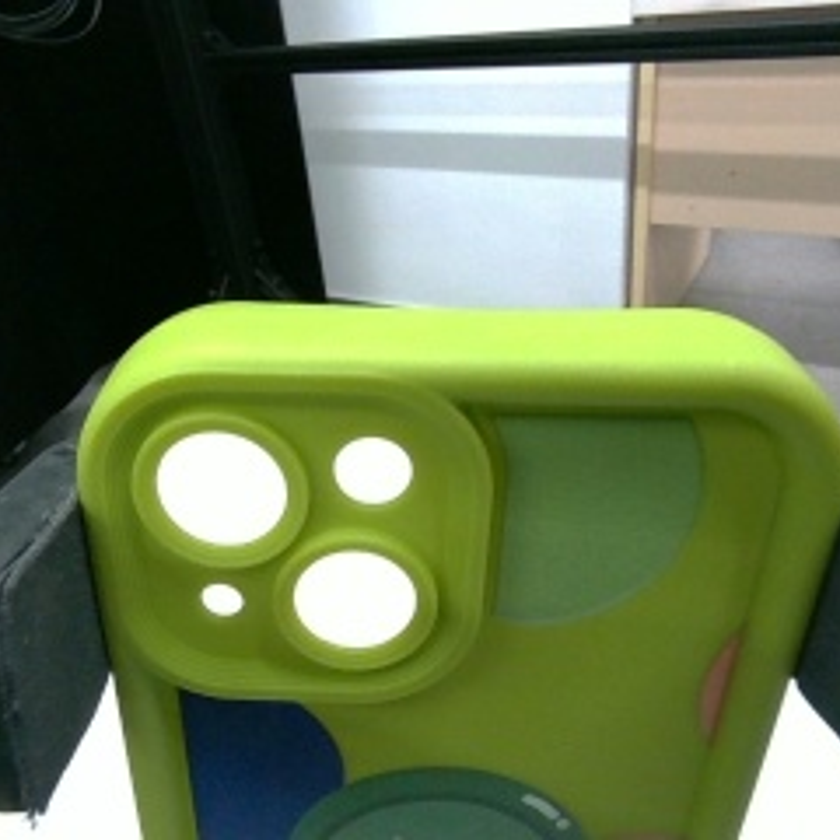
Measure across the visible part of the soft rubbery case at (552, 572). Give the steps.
Physical size ≈ 7.5 cm
Opposite edges: (96, 572), (820, 572)
Size in the image = 820 − 96 = 724 px
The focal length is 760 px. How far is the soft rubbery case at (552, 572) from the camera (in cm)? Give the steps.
Depth = focal length × physical size ÷ size in the image = 760 × 7.5 ÷ 724 = 7.9 cm
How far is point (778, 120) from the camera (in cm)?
121.0
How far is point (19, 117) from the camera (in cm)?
129.6
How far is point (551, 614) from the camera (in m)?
0.081
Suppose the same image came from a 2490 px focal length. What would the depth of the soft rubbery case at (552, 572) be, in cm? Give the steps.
Depth = focal length × physical size ÷ size in the image = 2490 × 7.5 ÷ 724 = 25.8 cm
